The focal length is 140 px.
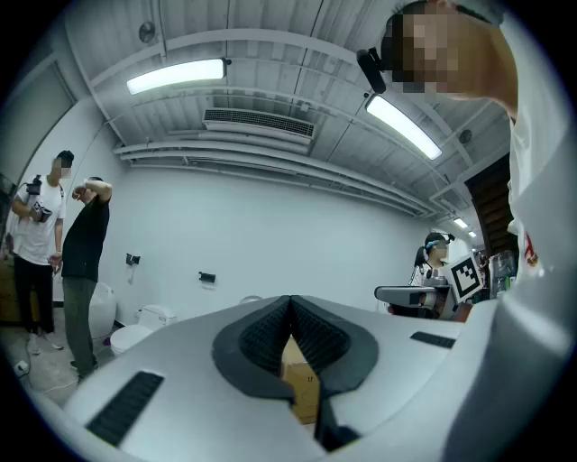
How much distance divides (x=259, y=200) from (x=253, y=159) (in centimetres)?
53.7

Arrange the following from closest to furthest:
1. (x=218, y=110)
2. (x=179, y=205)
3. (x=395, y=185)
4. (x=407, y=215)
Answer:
1. (x=218, y=110)
2. (x=179, y=205)
3. (x=395, y=185)
4. (x=407, y=215)

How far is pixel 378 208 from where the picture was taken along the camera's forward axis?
2.261 meters

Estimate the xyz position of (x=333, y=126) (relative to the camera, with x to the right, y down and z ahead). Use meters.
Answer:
(0.553, -1.257, 1.380)

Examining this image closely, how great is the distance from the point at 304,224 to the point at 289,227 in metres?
0.209

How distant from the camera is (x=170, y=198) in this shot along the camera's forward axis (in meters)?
1.502

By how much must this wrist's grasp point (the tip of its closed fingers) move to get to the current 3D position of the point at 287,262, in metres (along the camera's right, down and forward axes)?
(-0.014, 0.334, 1.493)

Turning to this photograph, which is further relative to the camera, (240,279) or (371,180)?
(371,180)

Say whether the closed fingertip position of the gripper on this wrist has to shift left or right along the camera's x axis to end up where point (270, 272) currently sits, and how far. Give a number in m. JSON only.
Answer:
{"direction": "left", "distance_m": 0.212}

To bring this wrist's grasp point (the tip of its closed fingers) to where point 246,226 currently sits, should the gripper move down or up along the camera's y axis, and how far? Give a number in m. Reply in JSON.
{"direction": "up", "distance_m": 0.089}

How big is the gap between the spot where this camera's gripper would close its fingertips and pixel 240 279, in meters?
1.509

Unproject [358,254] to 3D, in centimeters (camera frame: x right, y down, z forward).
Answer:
(103.7, 36.8, 184.9)

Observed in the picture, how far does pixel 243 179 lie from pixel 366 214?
2.054m

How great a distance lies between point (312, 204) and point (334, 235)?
53.9cm

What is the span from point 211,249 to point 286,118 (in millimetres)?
1682

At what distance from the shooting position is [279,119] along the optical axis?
121.6 cm

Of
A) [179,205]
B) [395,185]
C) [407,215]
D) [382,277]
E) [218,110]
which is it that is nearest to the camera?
[218,110]

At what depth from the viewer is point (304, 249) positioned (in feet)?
5.567

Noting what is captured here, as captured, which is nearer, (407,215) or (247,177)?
(247,177)

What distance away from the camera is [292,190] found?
1.939 m

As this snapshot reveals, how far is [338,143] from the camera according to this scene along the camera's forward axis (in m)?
1.584

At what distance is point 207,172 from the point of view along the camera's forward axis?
1734 millimetres

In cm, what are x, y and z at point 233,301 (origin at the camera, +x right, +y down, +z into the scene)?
(-60.0, 79.2, 133.6)

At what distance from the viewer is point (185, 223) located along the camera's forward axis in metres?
1.463

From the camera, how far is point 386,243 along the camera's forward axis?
6.736 feet

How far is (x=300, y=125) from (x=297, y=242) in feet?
4.464

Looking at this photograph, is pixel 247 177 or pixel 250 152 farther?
pixel 247 177
